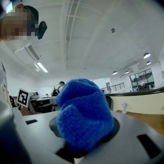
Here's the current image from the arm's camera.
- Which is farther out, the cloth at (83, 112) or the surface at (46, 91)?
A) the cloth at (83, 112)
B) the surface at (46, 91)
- B
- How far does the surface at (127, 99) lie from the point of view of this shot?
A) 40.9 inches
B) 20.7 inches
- B
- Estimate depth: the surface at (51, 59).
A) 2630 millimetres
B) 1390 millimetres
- A
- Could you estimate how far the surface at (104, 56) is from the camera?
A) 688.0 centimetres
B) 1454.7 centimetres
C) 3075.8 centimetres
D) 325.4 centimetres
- D
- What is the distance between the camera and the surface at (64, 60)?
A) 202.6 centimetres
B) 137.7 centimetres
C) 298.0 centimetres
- C
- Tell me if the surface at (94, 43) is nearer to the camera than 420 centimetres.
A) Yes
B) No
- A
